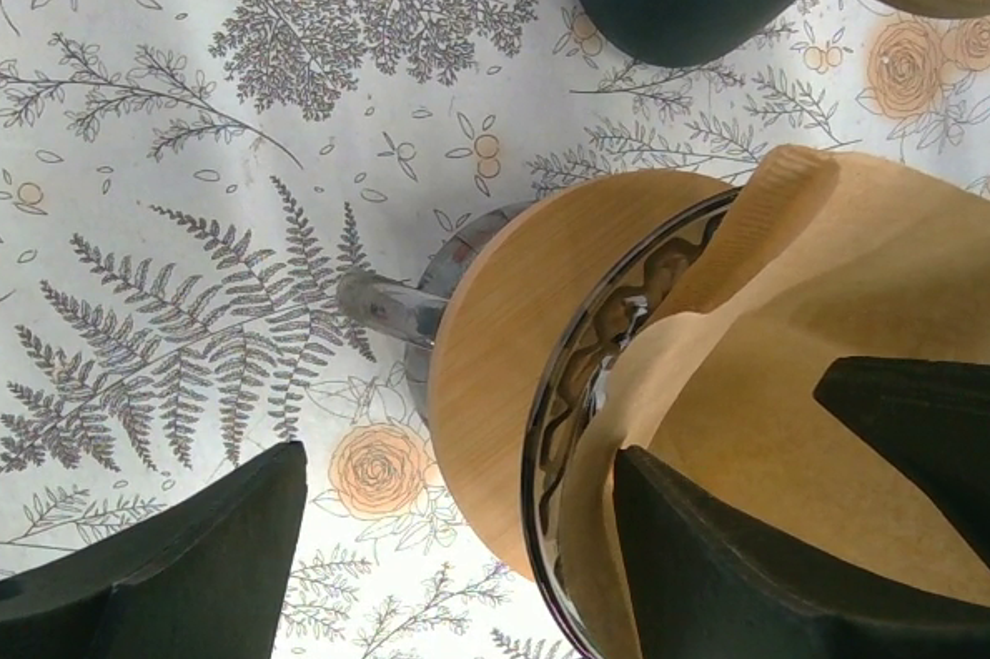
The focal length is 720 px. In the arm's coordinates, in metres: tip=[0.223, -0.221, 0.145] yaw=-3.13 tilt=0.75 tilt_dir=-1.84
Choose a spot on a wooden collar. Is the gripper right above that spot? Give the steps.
Wooden collar: at (503, 378)
Going straight down, the gripper lands at: (427, 418)
Offset right in the picture ≈ 0.019 m
Offset up in the picture ≈ 0.011 m
Picture right, in the arm's axes = (cos(yaw), sin(yaw)) = (cos(-3.13), sin(-3.13)) = (-1.000, -0.012)
Picture up, in the arm's axes = (-sin(yaw), cos(yaw)) = (0.012, -1.000)
Move = offset right × picture right + offset up × picture up = 0.019 × (-1.000, -0.012) + 0.011 × (0.012, -1.000) = (-0.019, -0.011) m
Goal = tip + move = (0.223, -0.221) + (-0.019, -0.011) = (0.204, -0.232) m
Distance to move = √((-0.019)² + (-0.011)²) = 0.022 m
Lined up (within 0.02 m)? 0.022 ≥ 0.02, so no
